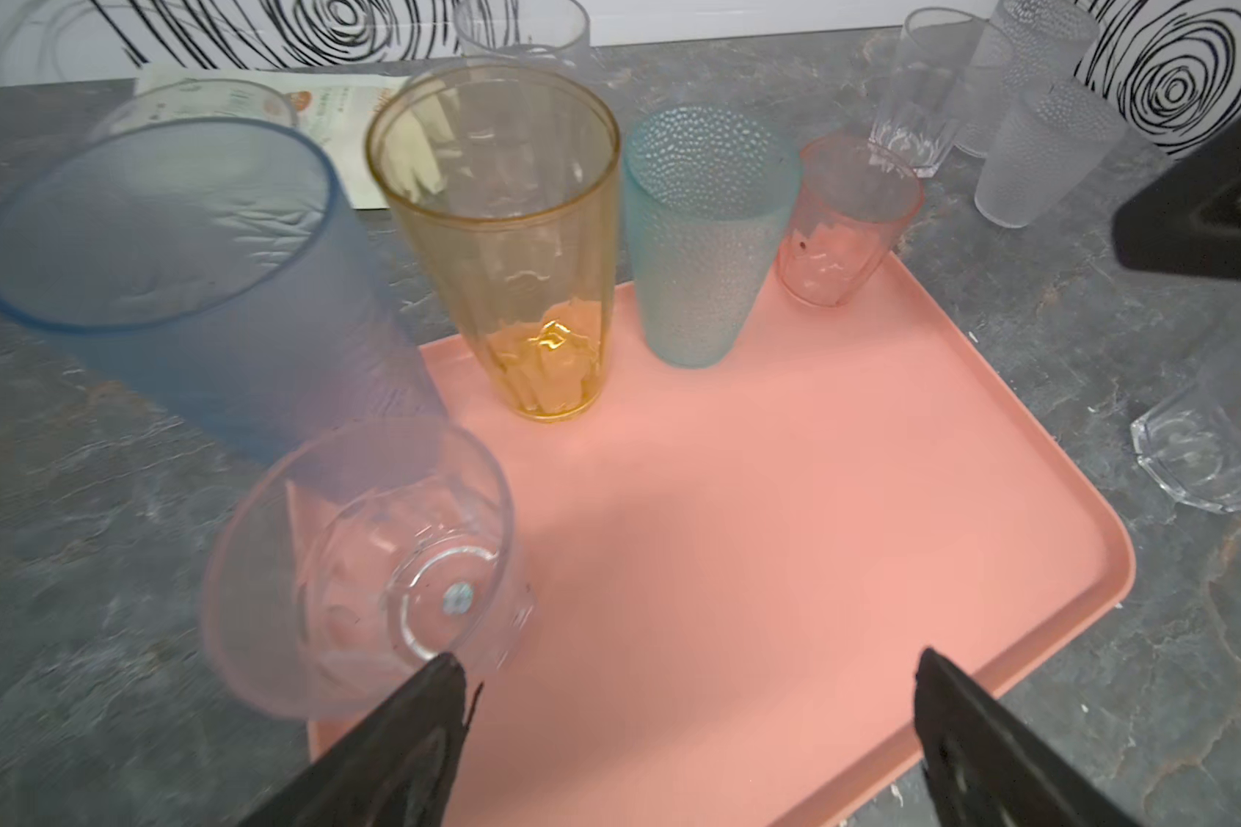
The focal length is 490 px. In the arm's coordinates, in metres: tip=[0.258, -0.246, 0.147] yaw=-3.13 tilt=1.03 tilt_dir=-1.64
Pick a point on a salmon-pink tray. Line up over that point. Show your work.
Salmon-pink tray: pixel (815, 507)
Spot straight below the gripper: (645, 706)
Offset right in the picture ~ 0.087 m
Offset up in the picture ~ 0.085 m
Picture right, in the arm's axes = (cos(yaw), sin(yaw)) = (cos(-3.13), sin(-3.13)) = (-1.000, -0.012)
Picture up, in the arm's axes = (-sin(yaw), cos(yaw)) = (0.012, -1.000)
Move = offset right * picture right + offset up * picture up = 0.087 * (-1.000, -0.012) + 0.085 * (0.012, -1.000) = (-0.086, -0.086) m
Goal = tip + move = (0.258, -0.246) + (-0.086, -0.086) = (0.172, -0.332) m
Length of the move = sqrt((-0.086)**2 + (-0.086)**2) = 0.122 m
Lined up before the move (within 0.02 m)? 0.122 >= 0.02, so no
